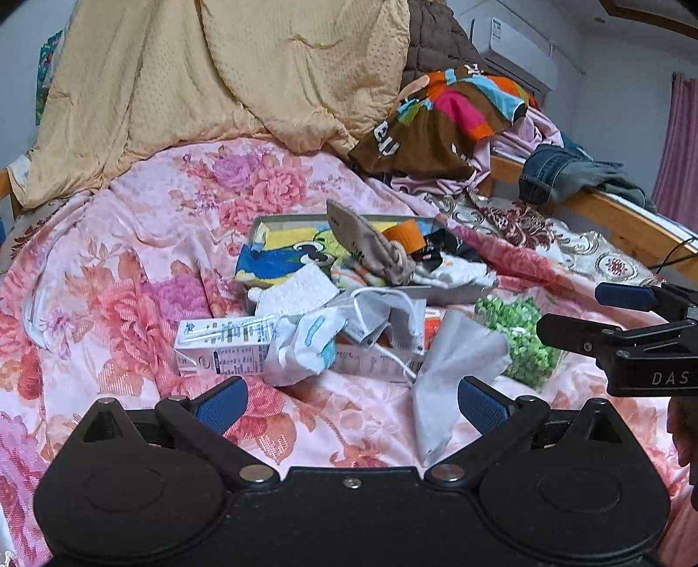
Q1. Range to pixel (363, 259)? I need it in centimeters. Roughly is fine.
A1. About 41 centimeters

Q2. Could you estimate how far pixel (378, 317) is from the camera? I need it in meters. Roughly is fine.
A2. About 0.29 meters

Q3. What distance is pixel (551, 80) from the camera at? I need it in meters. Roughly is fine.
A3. About 1.54 meters

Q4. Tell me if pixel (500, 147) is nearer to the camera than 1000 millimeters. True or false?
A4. True

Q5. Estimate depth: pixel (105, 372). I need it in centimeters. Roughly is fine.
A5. About 21 centimeters

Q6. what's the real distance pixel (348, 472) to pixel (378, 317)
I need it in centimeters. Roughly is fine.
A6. About 23 centimeters

